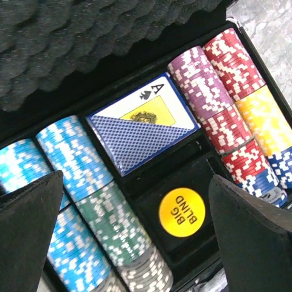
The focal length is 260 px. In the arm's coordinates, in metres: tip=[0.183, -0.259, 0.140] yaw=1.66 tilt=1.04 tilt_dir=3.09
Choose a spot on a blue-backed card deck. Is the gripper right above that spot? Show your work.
Blue-backed card deck: at (144, 121)
Going straight down, the gripper lands at: (115, 180)
Gap right in the image ≈ 0.025 m
Gap up in the image ≈ 0.056 m
Image right, in the arm's axes = (cos(yaw), sin(yaw)) = (cos(1.66), sin(1.66)) = (-0.089, 0.996)
Image up, in the arm's axes = (-sin(yaw), cos(yaw)) = (-0.996, -0.089)
Move = gap right × image right + gap up × image up = 0.025 × (-0.089, 0.996) + 0.056 × (-0.996, -0.089) = (-0.058, 0.020) m
Goal = tip + move = (0.183, -0.259) + (-0.058, 0.020) = (0.125, -0.239) m
Distance to move = √((-0.058)² + 0.020²) = 0.061 m
Lined up (within 0.02 m)? 0.061 ≥ 0.02, so no
